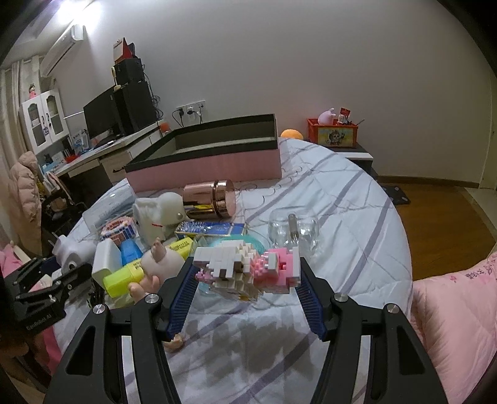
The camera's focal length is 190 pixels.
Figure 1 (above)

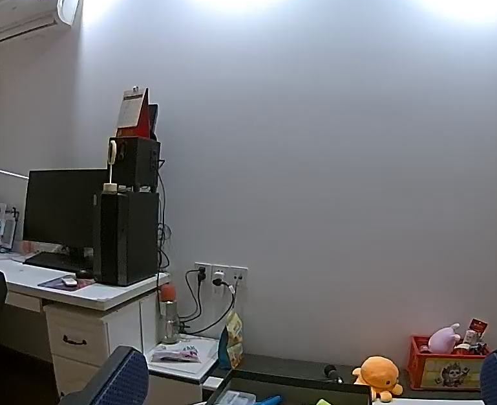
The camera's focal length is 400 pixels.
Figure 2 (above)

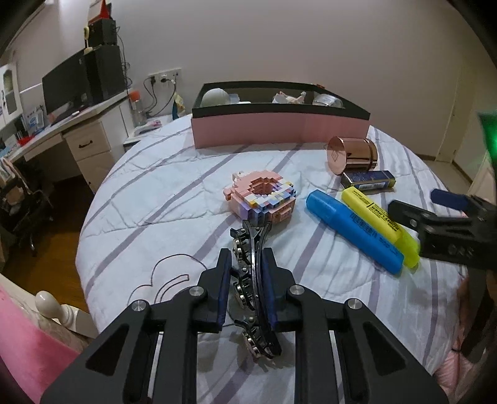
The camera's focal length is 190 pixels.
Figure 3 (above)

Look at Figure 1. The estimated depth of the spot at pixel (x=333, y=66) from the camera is 927 mm.
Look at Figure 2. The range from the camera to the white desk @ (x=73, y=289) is 1392 mm.
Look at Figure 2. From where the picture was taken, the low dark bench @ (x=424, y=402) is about 1204 mm away.
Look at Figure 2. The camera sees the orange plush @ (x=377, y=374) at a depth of 1279 mm.
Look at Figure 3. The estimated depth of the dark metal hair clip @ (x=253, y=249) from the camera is 117 mm.
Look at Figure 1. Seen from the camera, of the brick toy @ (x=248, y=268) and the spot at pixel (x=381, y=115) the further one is the spot at pixel (x=381, y=115).
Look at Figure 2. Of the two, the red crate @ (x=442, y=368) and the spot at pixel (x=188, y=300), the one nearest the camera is the red crate @ (x=442, y=368).
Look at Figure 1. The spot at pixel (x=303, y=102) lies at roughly 1151 mm from the camera.
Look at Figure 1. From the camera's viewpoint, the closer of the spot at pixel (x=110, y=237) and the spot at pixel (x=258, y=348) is the spot at pixel (x=258, y=348).
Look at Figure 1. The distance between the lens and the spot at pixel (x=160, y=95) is 1201 mm.
